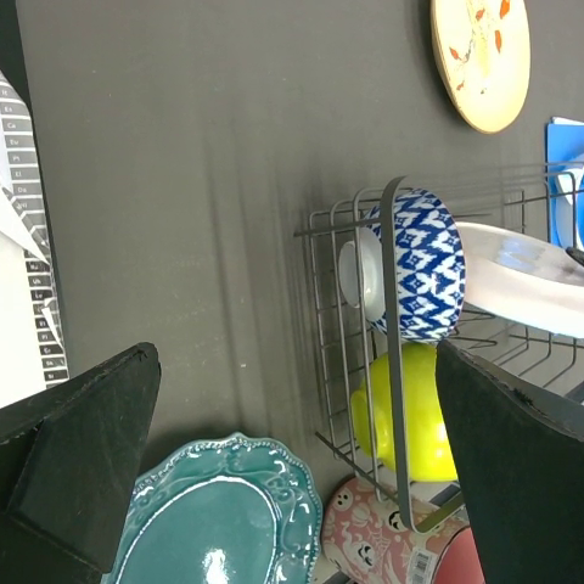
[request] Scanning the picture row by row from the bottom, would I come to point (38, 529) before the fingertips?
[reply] Yes.
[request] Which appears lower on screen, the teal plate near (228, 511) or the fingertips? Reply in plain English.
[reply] The teal plate near (228, 511) is lower in the 2D image.
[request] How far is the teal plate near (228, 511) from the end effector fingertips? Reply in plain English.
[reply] Straight-line range from the fingertips to the teal plate: 25.3 centimetres.
